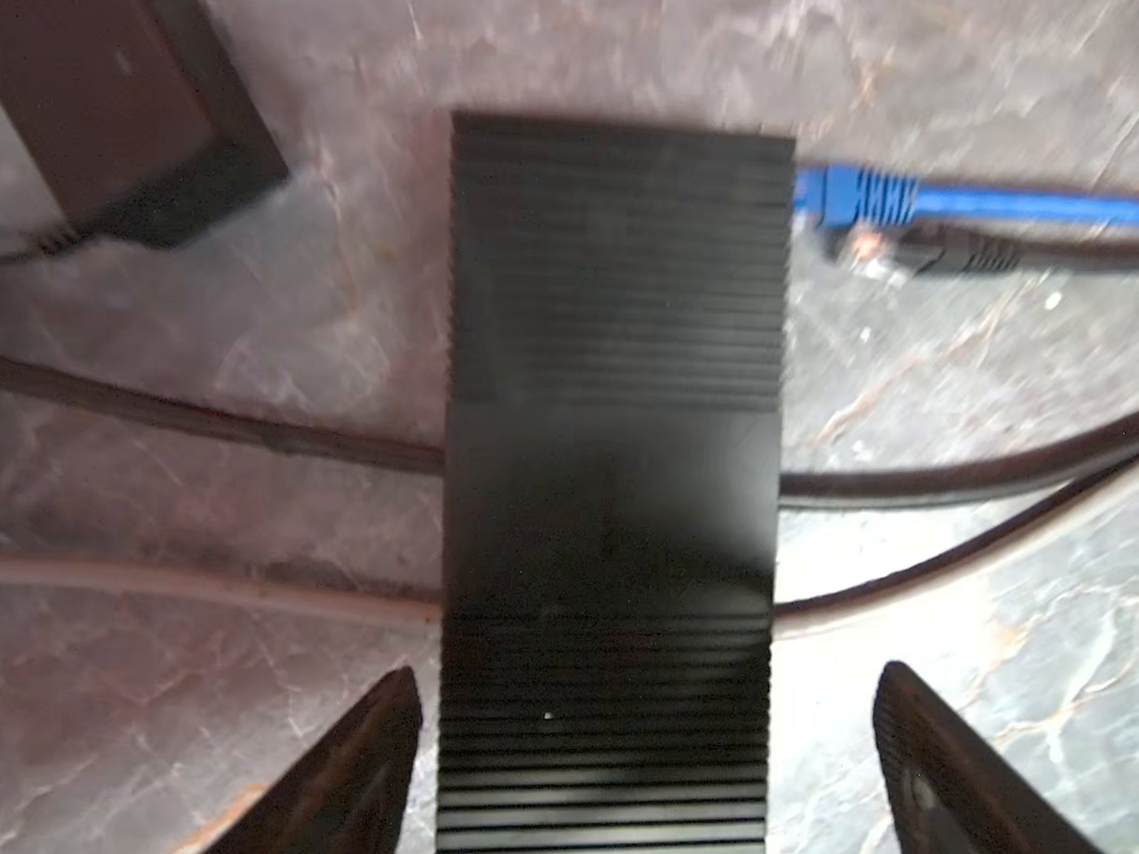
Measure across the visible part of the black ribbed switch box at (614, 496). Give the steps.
Real span ≈ 6.6 cm
Endpoints: (443, 492), (777, 500)
Span in pixels = √((777 − 443)² + (500 − 492)²) = 334 px
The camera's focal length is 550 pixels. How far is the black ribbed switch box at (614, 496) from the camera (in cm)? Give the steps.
Distance = focal length × real span ÷ span in pixels = 550 × 6.6 ÷ 334 = 10.9 cm
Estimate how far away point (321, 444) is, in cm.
12.9
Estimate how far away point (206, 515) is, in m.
0.131
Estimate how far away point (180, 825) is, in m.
0.131
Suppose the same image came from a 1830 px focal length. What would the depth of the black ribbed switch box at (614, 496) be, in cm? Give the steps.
Distance = focal length × real span ÷ span in pixels = 1830 × 6.6 ÷ 334 = 36.2 cm
